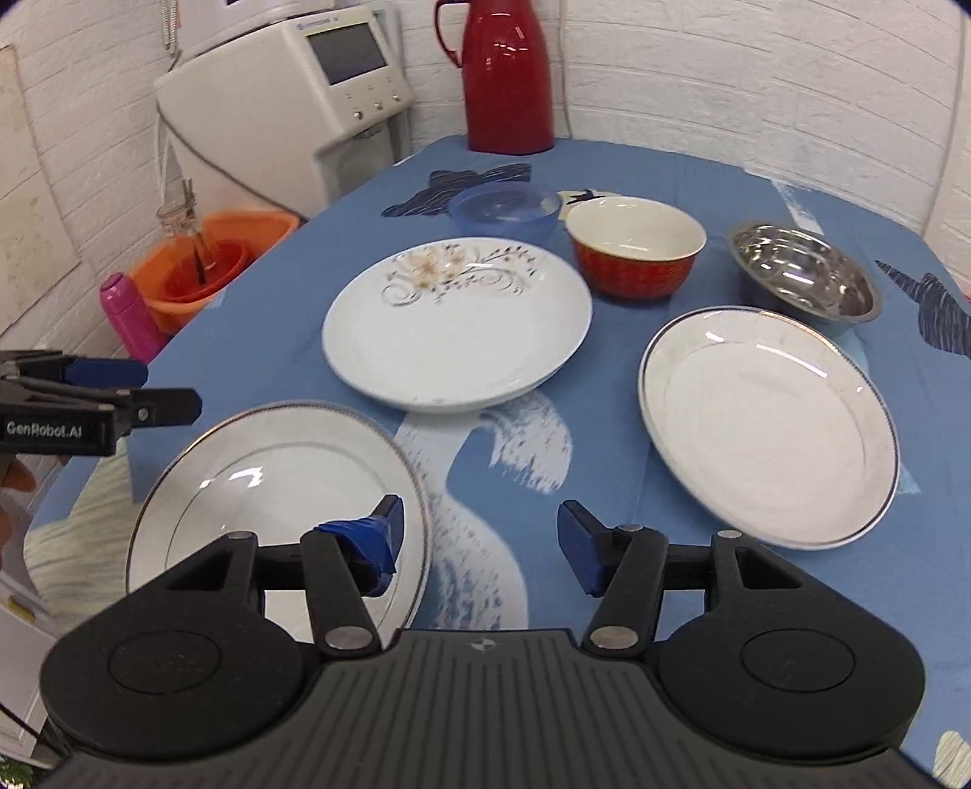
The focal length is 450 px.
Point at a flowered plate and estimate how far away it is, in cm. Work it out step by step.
Position in the image: (456, 324)
Opposite edges: (324, 351), (590, 299)
Size in pixels = sqrt((590 - 324)^2 + (351 - 299)^2) = 271 px
True size ≈ 17.9 cm
Depth = focal length * true size / size in pixels = 450 * 17.9 / 271 = 29.7 cm
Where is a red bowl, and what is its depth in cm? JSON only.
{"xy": [659, 242], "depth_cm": 35.0}
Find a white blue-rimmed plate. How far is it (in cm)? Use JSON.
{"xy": [757, 412], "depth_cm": 24.8}
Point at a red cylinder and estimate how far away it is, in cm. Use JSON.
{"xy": [504, 61], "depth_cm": 52.3}
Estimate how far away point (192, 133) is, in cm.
62.3
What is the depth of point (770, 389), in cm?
25.7
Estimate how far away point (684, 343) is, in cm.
27.3
